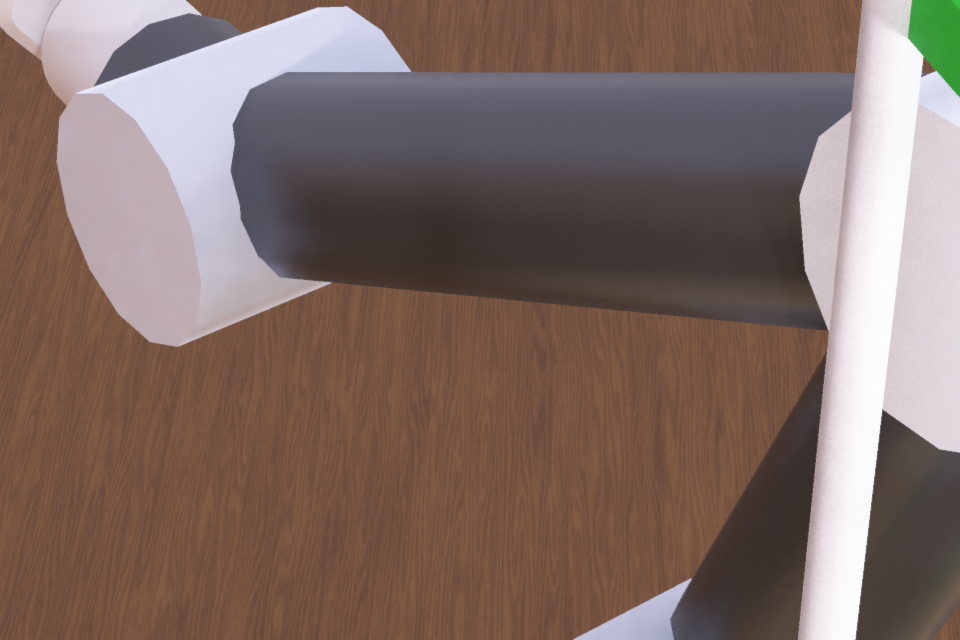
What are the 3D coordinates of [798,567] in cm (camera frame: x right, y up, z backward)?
(10.4, -8.0, -91.6)

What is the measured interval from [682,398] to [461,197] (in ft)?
5.646

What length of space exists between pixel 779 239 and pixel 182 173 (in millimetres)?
292

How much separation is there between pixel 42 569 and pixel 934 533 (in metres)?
1.672

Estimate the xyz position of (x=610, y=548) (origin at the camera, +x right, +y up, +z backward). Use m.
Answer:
(0.115, -0.202, -2.488)

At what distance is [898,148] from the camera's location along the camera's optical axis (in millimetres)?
457

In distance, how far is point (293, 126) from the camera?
41.12 inches

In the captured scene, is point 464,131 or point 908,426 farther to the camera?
point 464,131

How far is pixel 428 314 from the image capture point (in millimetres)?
2777

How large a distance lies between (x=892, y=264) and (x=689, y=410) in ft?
7.179

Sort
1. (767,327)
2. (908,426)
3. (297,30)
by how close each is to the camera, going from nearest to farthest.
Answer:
(908,426)
(297,30)
(767,327)

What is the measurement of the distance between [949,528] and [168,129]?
354 mm

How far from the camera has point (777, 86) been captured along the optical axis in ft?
2.877

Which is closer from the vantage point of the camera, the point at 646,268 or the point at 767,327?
the point at 646,268

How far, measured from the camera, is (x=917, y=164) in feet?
2.528

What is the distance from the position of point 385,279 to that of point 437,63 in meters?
2.161

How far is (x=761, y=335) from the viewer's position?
9.035 ft

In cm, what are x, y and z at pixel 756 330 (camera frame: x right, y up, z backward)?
(27.1, -1.0, -276.1)

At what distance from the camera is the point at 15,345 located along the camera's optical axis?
2727 millimetres

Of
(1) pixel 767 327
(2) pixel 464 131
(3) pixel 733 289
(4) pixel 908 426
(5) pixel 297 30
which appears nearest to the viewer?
(4) pixel 908 426

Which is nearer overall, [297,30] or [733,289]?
[733,289]

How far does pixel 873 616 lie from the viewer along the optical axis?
0.916 metres

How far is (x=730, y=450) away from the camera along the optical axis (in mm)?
2605
